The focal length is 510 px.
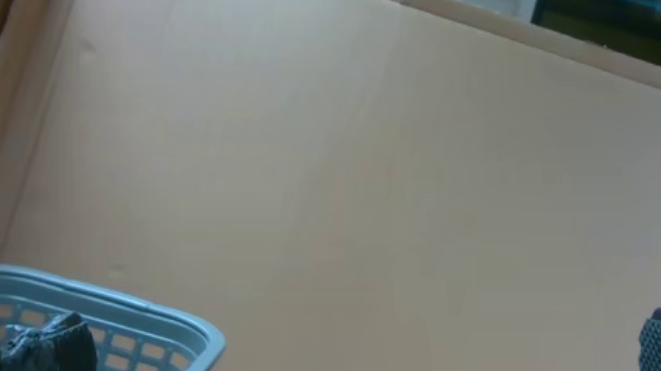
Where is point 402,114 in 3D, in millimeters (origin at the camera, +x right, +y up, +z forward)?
(109, 108, 753)

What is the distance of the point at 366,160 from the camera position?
0.759 m

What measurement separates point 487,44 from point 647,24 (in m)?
2.027

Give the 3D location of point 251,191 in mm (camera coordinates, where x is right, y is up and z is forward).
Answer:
(-117, -9, 777)

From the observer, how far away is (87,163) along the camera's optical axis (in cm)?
80.0

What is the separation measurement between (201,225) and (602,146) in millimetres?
618

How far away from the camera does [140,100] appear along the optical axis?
2.596 feet

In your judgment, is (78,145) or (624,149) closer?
(624,149)

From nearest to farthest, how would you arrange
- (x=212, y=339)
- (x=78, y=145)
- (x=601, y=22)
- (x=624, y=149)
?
(x=212, y=339) → (x=624, y=149) → (x=78, y=145) → (x=601, y=22)

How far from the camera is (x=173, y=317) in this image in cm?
59.9

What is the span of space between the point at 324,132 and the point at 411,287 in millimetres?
267

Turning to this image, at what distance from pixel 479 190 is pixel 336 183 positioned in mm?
215

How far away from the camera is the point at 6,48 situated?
74.1cm

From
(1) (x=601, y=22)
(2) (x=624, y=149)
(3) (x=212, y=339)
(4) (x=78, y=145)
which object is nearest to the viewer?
(3) (x=212, y=339)

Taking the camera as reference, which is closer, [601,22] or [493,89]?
[493,89]

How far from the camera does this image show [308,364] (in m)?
0.771

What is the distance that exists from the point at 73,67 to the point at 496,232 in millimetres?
691

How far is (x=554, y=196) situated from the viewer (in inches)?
28.85

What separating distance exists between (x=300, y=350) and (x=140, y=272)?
26.8 cm

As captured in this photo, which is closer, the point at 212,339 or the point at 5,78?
the point at 212,339

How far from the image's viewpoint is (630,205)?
72.2 cm

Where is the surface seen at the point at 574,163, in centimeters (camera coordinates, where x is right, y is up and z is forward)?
(36.9, 3.2, 72.9)

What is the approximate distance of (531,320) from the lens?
2.424ft
